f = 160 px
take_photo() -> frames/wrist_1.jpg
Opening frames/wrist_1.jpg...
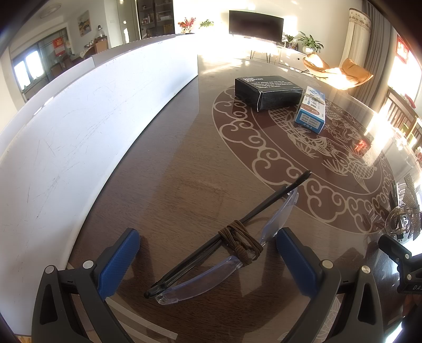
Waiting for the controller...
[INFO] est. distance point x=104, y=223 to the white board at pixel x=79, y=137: 3.4 inches.
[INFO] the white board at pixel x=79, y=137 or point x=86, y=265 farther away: The white board at pixel x=79, y=137.
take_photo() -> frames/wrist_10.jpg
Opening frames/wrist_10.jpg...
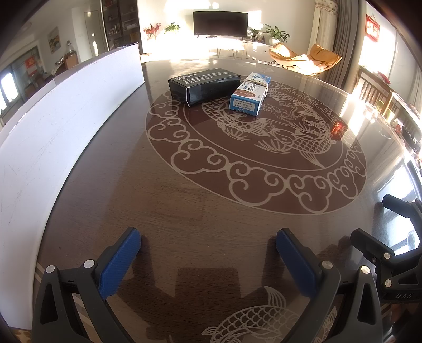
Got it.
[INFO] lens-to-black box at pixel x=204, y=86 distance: 9.0 inches.
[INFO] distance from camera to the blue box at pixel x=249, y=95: 8.8 inches.
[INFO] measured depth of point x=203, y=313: 3.8 inches.
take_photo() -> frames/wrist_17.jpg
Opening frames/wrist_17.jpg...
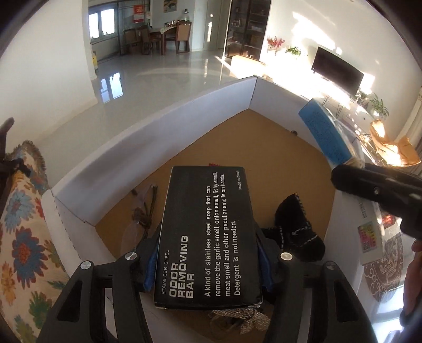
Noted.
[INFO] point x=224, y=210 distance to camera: 4.1 inches.
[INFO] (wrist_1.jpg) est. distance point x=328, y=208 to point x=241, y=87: 8.7 inches.
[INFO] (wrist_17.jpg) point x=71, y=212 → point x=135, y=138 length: 4.8 inches.
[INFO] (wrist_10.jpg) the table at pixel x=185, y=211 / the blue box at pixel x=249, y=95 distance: 8.0 inches.
